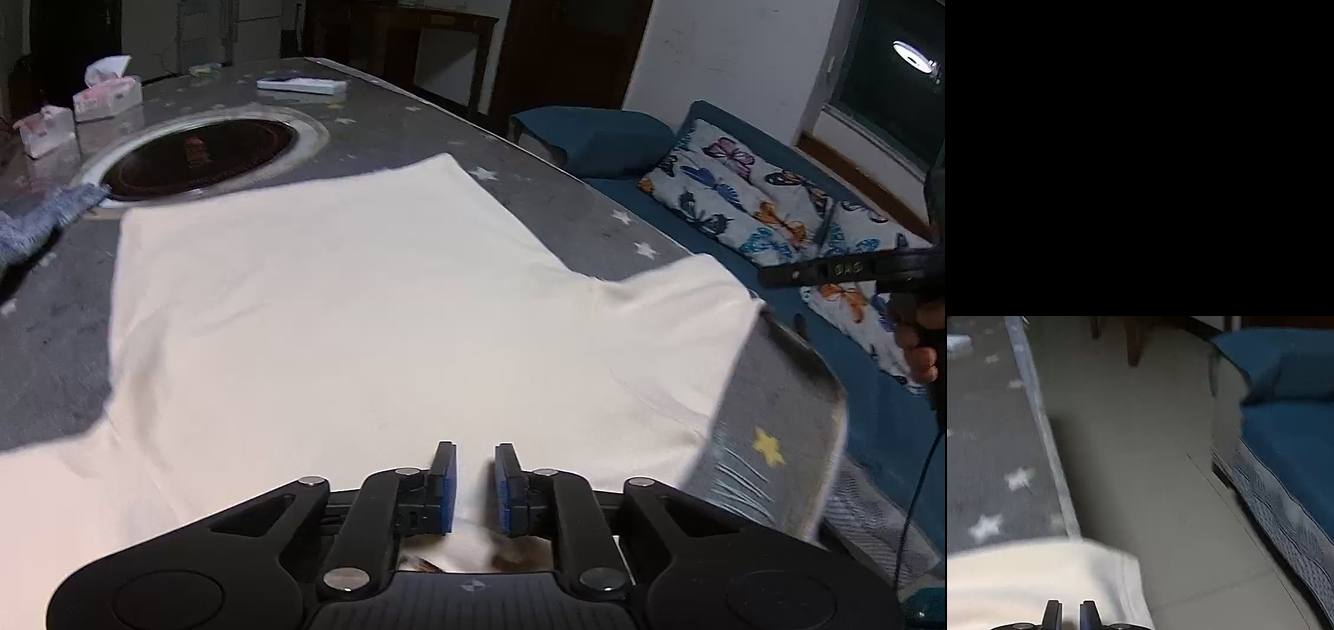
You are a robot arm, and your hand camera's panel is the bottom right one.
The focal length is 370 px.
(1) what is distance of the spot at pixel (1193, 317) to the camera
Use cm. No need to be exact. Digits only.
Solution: 279
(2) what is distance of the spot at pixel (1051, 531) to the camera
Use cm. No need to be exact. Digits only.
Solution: 23
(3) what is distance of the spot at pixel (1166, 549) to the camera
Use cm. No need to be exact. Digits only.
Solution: 107
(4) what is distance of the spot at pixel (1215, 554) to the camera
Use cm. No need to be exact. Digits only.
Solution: 106
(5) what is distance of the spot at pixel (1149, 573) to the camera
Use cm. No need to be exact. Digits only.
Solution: 100
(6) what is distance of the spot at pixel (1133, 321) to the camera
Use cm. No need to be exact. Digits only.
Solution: 213
